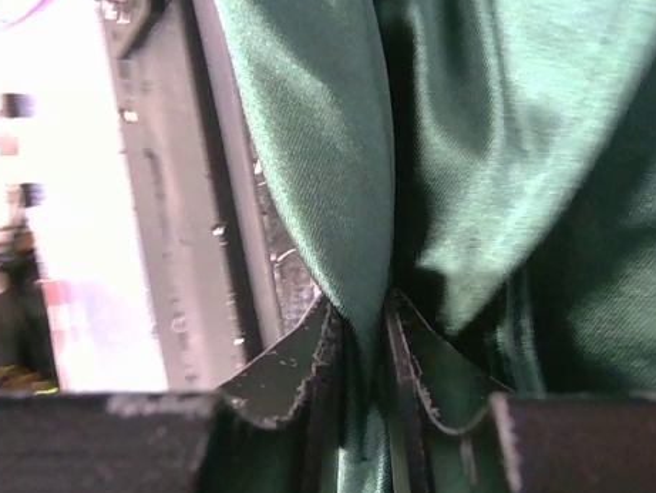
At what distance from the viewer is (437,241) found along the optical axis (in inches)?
4.73

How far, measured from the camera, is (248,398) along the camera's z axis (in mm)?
76

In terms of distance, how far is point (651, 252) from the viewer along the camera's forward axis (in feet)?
0.308

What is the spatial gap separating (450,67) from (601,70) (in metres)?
0.036

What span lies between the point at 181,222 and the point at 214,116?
0.210ft

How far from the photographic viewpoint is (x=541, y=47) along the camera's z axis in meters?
0.091

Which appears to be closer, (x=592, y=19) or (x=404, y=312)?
(x=592, y=19)

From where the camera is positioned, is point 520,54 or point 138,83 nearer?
point 520,54

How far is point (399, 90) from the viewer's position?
12.1 cm

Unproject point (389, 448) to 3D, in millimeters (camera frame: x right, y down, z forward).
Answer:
(15, 47, 132)

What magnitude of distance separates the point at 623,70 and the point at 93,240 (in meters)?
0.448

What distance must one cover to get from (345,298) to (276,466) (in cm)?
6.9

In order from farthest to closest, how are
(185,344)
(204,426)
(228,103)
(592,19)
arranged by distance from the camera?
(185,344), (228,103), (592,19), (204,426)

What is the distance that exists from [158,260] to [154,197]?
0.117 feet

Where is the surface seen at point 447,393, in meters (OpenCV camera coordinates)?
(0.017, 0.020, 0.077)

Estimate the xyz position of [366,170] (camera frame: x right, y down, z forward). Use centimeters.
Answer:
(0.8, -1.6, 11.5)

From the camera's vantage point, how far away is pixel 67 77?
450 millimetres

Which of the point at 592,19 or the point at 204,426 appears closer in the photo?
the point at 204,426

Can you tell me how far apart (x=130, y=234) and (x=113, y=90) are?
0.291 feet

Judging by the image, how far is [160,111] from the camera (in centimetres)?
28.5

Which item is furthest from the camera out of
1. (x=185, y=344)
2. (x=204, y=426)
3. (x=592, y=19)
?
(x=185, y=344)

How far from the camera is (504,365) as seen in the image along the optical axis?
0.382 ft

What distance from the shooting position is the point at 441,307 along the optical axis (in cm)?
12.0
